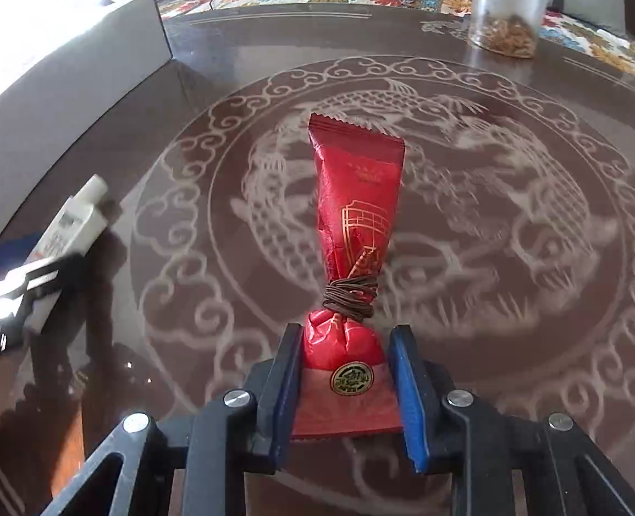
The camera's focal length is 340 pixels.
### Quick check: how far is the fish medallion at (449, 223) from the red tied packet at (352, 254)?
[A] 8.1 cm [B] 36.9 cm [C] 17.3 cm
A

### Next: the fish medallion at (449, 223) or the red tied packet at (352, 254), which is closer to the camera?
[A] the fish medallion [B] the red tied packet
B

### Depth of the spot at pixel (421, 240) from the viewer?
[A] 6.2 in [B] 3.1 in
A

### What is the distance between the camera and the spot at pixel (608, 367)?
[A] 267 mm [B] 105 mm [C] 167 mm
B

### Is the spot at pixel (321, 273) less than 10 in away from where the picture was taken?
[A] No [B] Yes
B

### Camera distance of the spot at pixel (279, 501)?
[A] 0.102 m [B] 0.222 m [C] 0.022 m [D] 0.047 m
A

